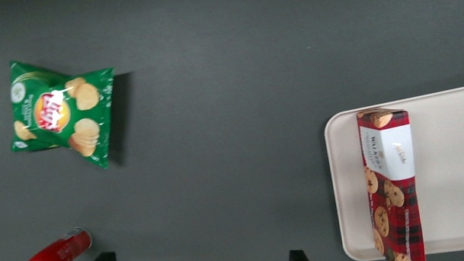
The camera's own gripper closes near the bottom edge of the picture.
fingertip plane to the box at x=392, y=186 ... 0.25 meters
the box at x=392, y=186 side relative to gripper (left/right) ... Right
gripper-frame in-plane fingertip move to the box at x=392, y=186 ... Right by 0.25 meters, then down by 0.03 meters
